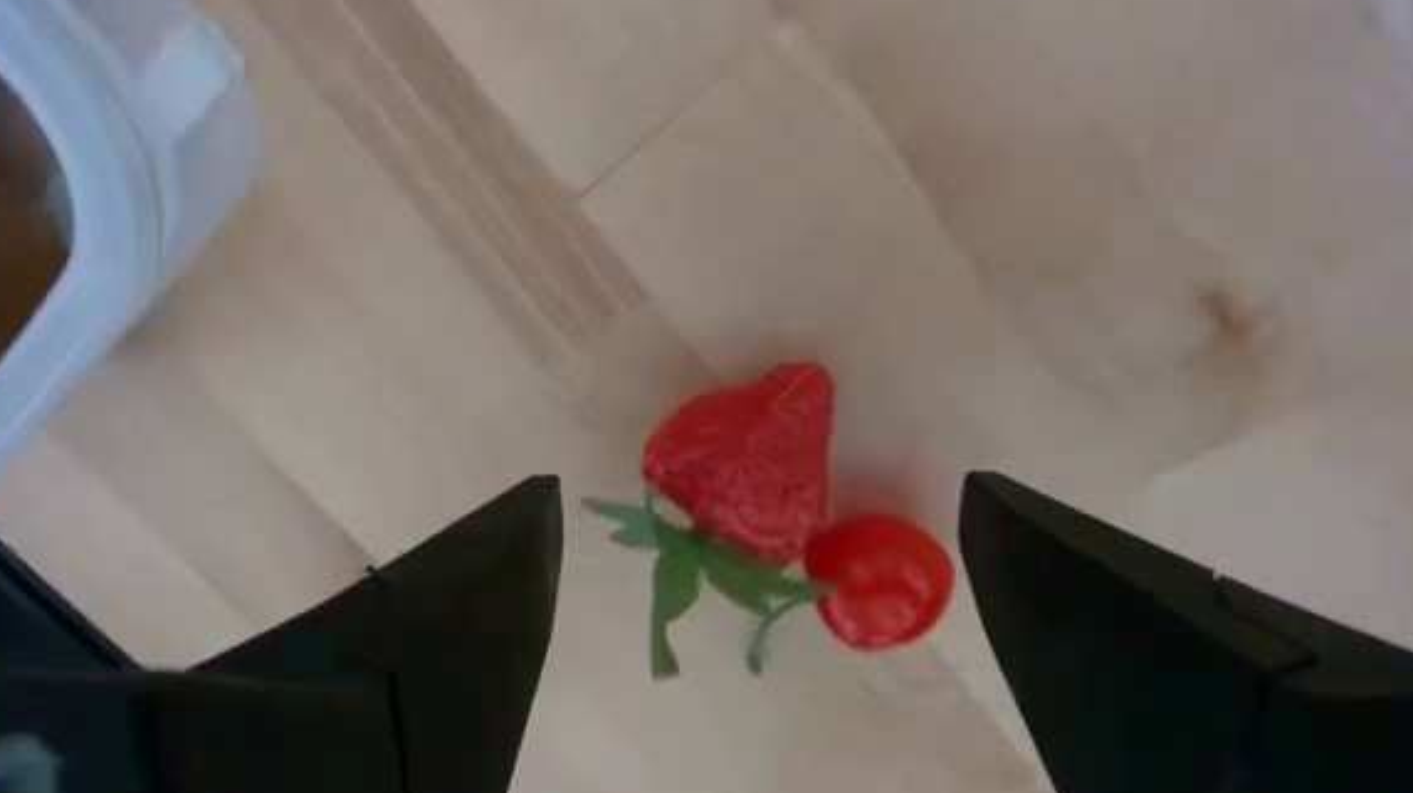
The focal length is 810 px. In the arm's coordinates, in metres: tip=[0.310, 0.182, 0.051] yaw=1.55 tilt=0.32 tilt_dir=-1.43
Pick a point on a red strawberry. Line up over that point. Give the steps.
Red strawberry: pixel (744, 458)
Where the gripper would land: (801, 423)
Gap right in the image ≈ -0.008 m
Gap up in the image ≈ -0.004 m
Image right, in the arm's axes = (cos(yaw), sin(yaw)) = (cos(1.55), sin(1.55)) = (0.021, 1.000)
Image up, in the arm's axes = (-sin(yaw), cos(yaw)) = (-1.000, 0.021)
Move = gap right × image right + gap up × image up = -0.008 × (0.021, 1.000) + (-0.004) × (-1.000, 0.021) = (0.004, -0.008) m
Target = tip + move = (0.310, 0.182) + (0.004, -0.008) = (0.314, 0.174) m
Distance to move = √(0.004² + (-0.008)²) = 0.009 m
Lined up to begin with (within 0.02 m)? 0.009 < 0.02, so yes
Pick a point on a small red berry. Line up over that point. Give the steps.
Small red berry: pixel (880, 576)
Where the gripper would land: (801, 423)
Gap right in the image ≈ 0.016 m
Gap up in the image ≈ -0.030 m
Image right, in the arm's axes = (cos(yaw), sin(yaw)) = (cos(1.55), sin(1.55)) = (0.021, 1.000)
Image up, in the arm's axes = (-sin(yaw), cos(yaw)) = (-1.000, 0.021)
Move = gap right × image right + gap up × image up = 0.016 × (0.021, 1.000) + (-0.030) × (-1.000, 0.021) = (0.030, 0.015) m
Target = tip + move = (0.310, 0.182) + (0.030, 0.015) = (0.340, 0.197) m
Distance to move = √(0.030² + 0.015²) = 0.034 m
Lined up to begin with (within 0.02 m)? 0.034 ≥ 0.02, so no
